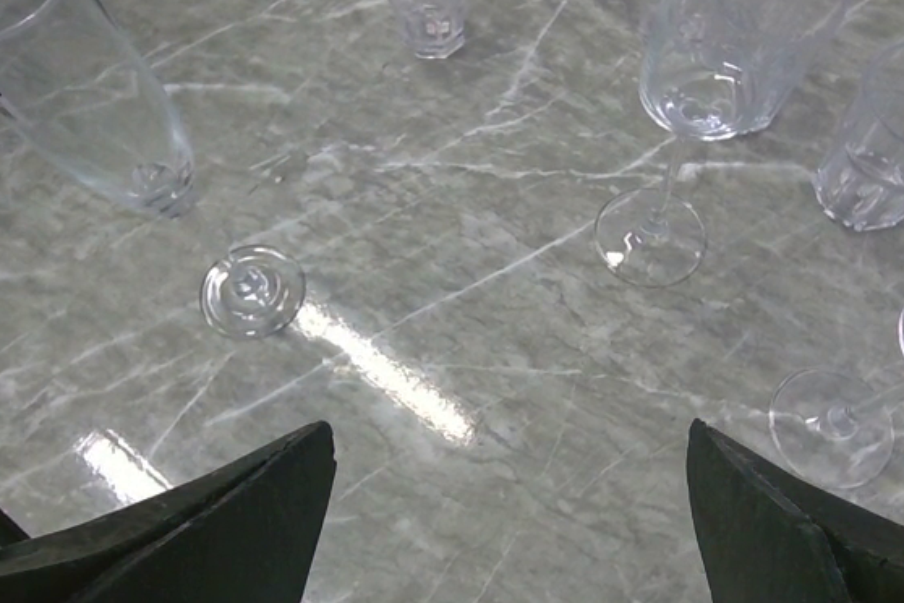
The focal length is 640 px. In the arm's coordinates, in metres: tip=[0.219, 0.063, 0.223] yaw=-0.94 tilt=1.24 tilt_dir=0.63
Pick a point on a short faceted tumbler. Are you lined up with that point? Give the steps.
Short faceted tumbler: at (428, 2)
Where the gripper would land if lowered straight down: (525, 533)
Error right in the image ~ -0.072 m
Error up in the image ~ 0.372 m
Image right, in the arm's axes = (cos(yaw), sin(yaw)) = (cos(-0.94), sin(-0.94)) = (0.590, -0.808)
Image up, in the arm's axes = (-sin(yaw), cos(yaw)) = (0.808, 0.590)
Move = error right * image right + error up * image up = -0.072 * (0.590, -0.808) + 0.372 * (0.808, 0.590) = (0.258, 0.278) m
Target = tip + move = (0.219, 0.063) + (0.258, 0.278) = (0.477, 0.341) m
Length of the move = sqrt(0.258**2 + 0.278**2) = 0.379 m
Lined up (within 0.02 m)? 0.379 >= 0.02, so no
